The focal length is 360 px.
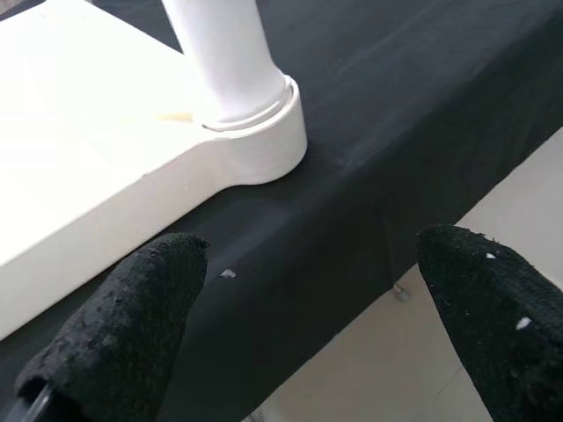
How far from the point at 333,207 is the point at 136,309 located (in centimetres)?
15.5

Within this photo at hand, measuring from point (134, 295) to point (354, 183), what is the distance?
0.535 ft

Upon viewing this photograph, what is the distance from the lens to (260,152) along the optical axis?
8.06 inches

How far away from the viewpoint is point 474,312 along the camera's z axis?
0.245 feet

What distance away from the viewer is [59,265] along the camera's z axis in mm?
191

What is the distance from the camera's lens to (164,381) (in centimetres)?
7.3

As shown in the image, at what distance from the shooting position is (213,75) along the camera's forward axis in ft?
0.59

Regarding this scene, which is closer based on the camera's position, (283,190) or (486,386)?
(486,386)

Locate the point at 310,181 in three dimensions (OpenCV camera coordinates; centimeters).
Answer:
(1.5, -1.8, 21.1)

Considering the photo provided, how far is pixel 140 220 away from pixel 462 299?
174 mm

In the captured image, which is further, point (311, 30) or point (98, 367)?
point (311, 30)

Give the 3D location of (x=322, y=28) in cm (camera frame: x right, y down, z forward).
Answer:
(3.4, -16.2, 31.8)

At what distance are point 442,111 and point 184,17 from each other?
16.2cm

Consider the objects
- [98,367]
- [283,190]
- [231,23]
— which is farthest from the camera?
[283,190]

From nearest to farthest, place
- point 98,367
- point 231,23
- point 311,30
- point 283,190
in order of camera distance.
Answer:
point 98,367, point 231,23, point 283,190, point 311,30

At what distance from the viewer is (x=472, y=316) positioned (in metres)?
0.07

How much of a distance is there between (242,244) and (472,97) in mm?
179

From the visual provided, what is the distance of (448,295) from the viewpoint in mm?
86

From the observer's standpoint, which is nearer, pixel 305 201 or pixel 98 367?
pixel 98 367

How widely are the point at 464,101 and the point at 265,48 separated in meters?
0.14

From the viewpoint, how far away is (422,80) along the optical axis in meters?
0.24

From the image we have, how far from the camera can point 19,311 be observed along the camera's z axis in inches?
7.54

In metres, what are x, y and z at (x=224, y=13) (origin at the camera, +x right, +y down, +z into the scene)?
(-0.026, -0.089, 0.161)
